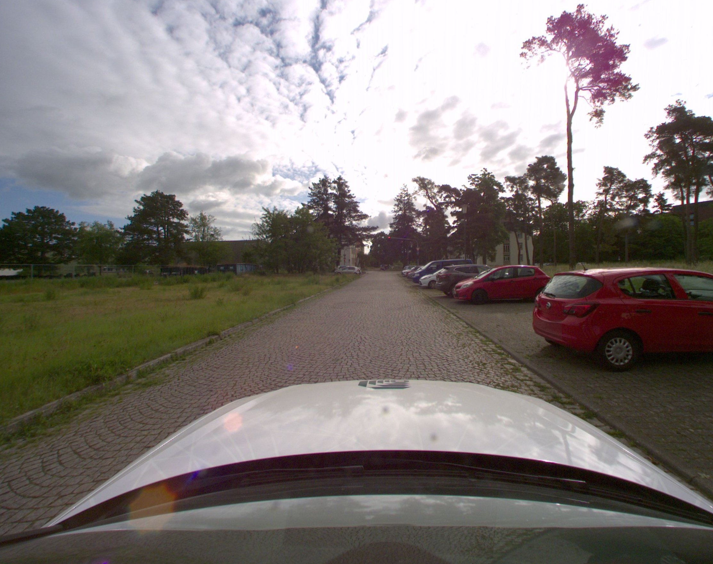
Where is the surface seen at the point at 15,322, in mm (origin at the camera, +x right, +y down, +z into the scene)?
(-9978, 1130, 10041)

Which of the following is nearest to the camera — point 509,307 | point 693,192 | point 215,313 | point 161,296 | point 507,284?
point 215,313

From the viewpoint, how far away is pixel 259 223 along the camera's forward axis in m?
47.1

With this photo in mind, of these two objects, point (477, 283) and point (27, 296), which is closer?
point (477, 283)

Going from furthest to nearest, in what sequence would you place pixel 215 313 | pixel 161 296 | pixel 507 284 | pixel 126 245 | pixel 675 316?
1. pixel 126 245
2. pixel 161 296
3. pixel 507 284
4. pixel 215 313
5. pixel 675 316

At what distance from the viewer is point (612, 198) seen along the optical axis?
60669 mm

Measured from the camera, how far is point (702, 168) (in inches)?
1228

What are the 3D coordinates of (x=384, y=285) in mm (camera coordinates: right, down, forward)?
(2266, 279, 23970)

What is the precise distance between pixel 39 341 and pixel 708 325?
12.1 metres

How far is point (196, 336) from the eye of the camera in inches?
276

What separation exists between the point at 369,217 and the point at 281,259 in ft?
97.3

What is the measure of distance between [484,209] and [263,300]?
49227mm

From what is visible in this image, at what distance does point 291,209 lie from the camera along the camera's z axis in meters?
45.8

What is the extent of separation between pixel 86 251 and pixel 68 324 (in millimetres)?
83031

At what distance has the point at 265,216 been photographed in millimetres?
46836

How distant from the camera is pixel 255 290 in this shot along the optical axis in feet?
69.7

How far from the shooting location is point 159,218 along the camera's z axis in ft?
229

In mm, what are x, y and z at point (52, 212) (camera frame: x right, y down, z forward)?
(-71170, -16298, 77883)

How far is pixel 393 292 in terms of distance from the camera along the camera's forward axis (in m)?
17.9

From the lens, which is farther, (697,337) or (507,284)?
(507,284)

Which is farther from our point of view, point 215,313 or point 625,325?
point 215,313

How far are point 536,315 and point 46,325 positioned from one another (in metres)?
12.7

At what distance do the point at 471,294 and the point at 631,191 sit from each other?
224 feet
